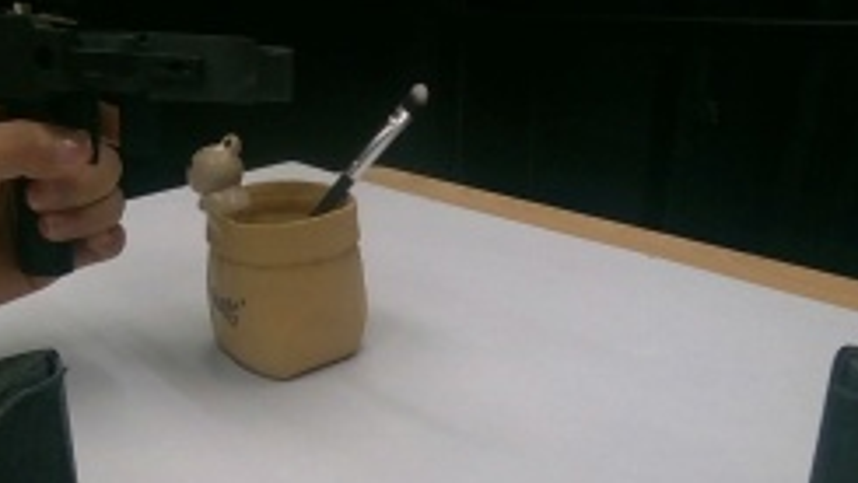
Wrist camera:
Tell me the width of the small tan sack-shaped cup in the real world. In centimetres, please. Digits only. 7.4
